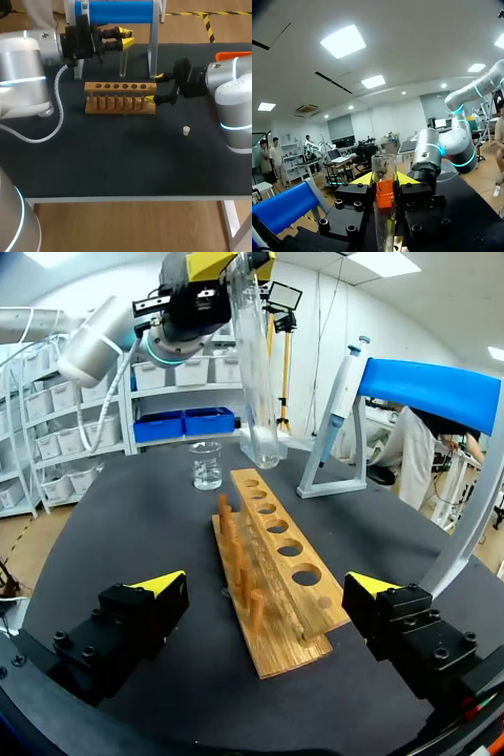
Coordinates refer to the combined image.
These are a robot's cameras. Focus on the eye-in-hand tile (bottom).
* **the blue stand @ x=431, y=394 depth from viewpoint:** 0.168 m
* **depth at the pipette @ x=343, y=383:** 0.272 m
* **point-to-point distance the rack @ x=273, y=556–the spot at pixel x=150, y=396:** 2.334 m
